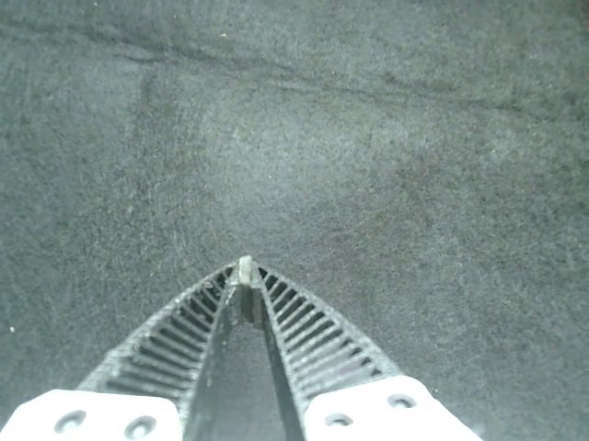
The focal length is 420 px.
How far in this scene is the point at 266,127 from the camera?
0.552 ft

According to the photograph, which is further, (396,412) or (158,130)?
(158,130)

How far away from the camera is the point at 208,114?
16.9 cm

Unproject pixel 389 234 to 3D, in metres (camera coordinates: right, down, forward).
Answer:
(0.039, 0.008, 0.158)

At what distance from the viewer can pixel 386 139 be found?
168 mm

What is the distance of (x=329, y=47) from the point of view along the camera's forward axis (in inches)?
7.04

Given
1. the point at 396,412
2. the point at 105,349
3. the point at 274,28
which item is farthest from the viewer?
the point at 274,28

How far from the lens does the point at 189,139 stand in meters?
0.166

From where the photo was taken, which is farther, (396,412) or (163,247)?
(163,247)

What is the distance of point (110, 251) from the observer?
15.4 centimetres

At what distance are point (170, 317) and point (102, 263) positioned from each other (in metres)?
0.066

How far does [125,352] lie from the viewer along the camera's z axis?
0.291ft

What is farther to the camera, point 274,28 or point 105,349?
point 274,28

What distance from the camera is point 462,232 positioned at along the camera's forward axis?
15.9cm

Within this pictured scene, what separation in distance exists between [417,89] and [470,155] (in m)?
0.035

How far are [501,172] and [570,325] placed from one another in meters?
0.061

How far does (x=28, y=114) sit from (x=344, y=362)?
0.516ft

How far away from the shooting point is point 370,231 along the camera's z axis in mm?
158

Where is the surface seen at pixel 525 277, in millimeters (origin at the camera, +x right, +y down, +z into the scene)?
(88, 23, 155)

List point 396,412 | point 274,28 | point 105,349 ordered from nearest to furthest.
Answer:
point 396,412, point 105,349, point 274,28

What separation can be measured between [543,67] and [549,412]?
13.7cm

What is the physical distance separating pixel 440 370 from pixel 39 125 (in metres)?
0.178

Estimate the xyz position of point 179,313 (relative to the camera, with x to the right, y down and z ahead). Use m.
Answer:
(-0.026, 0.025, 0.103)
